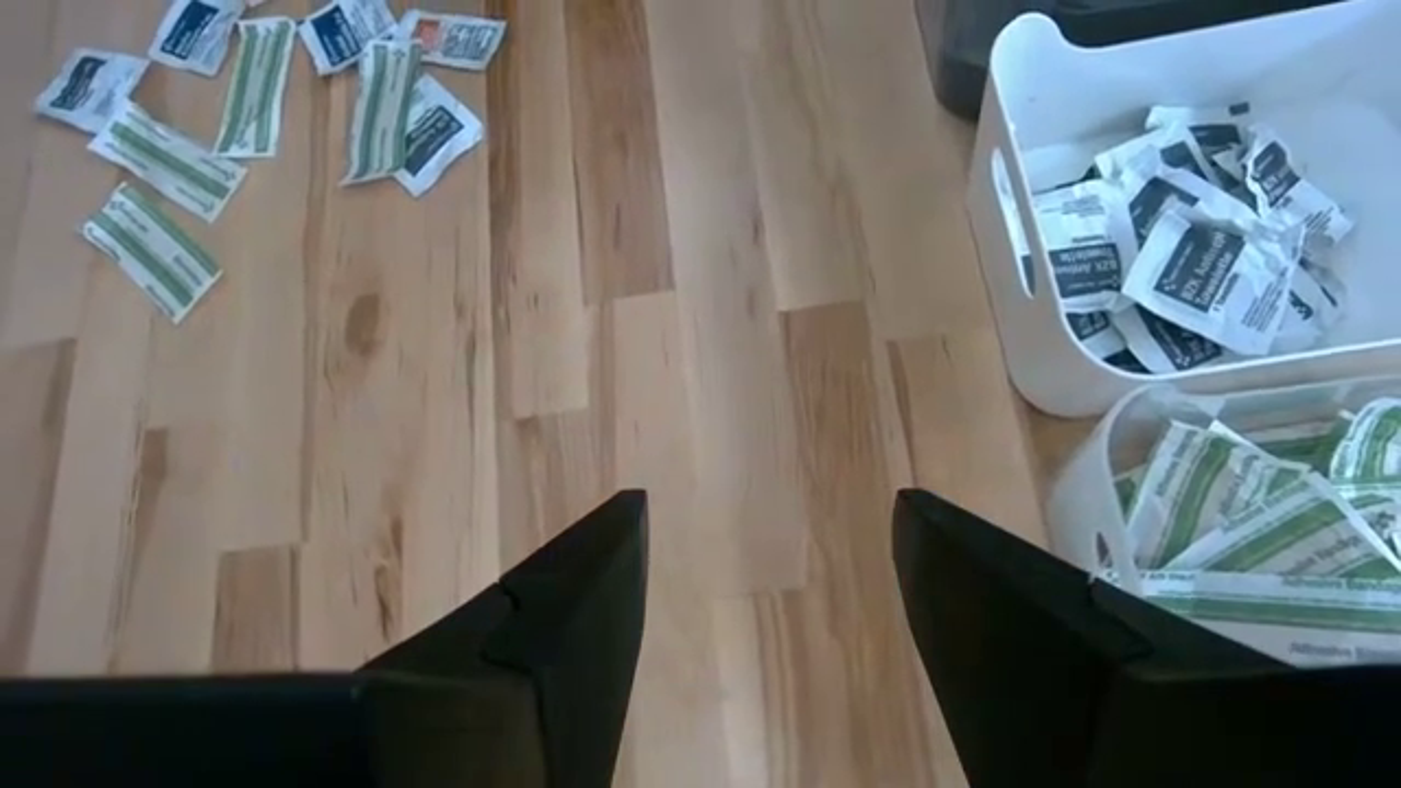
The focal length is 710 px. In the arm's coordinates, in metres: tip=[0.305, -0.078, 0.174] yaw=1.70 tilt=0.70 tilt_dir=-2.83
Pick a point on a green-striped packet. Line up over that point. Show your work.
Green-striped packet: pixel (167, 263)
Spot straight below the gripper: (807, 584)
Gap right in the picture ≈ -0.319 m
Gap up in the picture ≈ 0.157 m
Picture right, in the arm's axes = (cos(yaw), sin(yaw)) = (cos(1.70), sin(1.70)) = (-0.129, 0.992)
Picture up, in the arm's axes = (-sin(yaw), cos(yaw)) = (-0.992, -0.129)
Move = gap right * picture right + gap up * picture up = -0.319 * (-0.129, 0.992) + 0.157 * (-0.992, -0.129) = (-0.115, -0.337) m
New position = tip + move = (0.305, -0.078) + (-0.115, -0.337) = (0.190, -0.415) m
Length of the move = sqrt((-0.115)^2 + (-0.337)^2) = 0.356 m
Lined up before moving (within 0.02 m)? 0.356 >= 0.02, so no
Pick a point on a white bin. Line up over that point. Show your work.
White bin: pixel (1305, 64)
Spot straight below the gripper: (807, 584)
Gap right in the picture ≈ 0.207 m
Gap up in the picture ≈ 0.200 m
Picture right, in the arm's axes = (cos(yaw), sin(yaw)) = (cos(1.70), sin(1.70)) = (-0.129, 0.992)
Picture up, in the arm's axes = (-sin(yaw), cos(yaw)) = (-0.992, -0.129)
Move = gap right * picture right + gap up * picture up = 0.207 * (-0.129, 0.992) + 0.200 * (-0.992, -0.129) = (-0.225, 0.180) m
New position = tip + move = (0.305, -0.078) + (-0.225, 0.180) = (0.080, 0.102) m
Length of the move = sqrt((-0.225)^2 + 0.180^2) = 0.288 m
Lined up before moving (within 0.02 m)? 0.288 >= 0.02, so no
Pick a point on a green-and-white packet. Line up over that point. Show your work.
Green-and-white packet: pixel (1316, 622)
Spot straight below the gripper: (807, 584)
Gap right in the picture ≈ 0.156 m
Gap up in the picture ≈ -0.014 m
Picture right, in the arm's axes = (cos(yaw), sin(yaw)) = (cos(1.70), sin(1.70)) = (-0.129, 0.992)
Picture up, in the arm's axes = (-sin(yaw), cos(yaw)) = (-0.992, -0.129)
Move = gap right * picture right + gap up * picture up = 0.156 * (-0.129, 0.992) + (-0.014) * (-0.992, -0.129) = (-0.006, 0.157) m
New position = tip + move = (0.305, -0.078) + (-0.006, 0.157) = (0.299, 0.079) m
Length of the move = sqrt((-0.006)^2 + 0.157^2) = 0.157 m
Lined up before moving (within 0.02 m)? 0.157 >= 0.02, so no
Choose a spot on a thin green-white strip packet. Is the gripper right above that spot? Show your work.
Thin green-white strip packet: pixel (250, 130)
Spot straight below the gripper: (807, 584)
Gap right in the picture ≈ -0.288 m
Gap up in the picture ≈ 0.234 m
Picture right, in the arm's axes = (cos(yaw), sin(yaw)) = (cos(1.70), sin(1.70)) = (-0.129, 0.992)
Picture up, in the arm's axes = (-sin(yaw), cos(yaw)) = (-0.992, -0.129)
Move = gap right * picture right + gap up * picture up = -0.288 * (-0.129, 0.992) + 0.234 * (-0.992, -0.129) = (-0.195, -0.316) m
New position = tip + move = (0.305, -0.078) + (-0.195, -0.316) = (0.110, -0.394) m
Length of the move = sqrt((-0.195)^2 + (-0.316)^2) = 0.371 m
Lined up (within 0.02 m)? 0.371 >= 0.02, so no
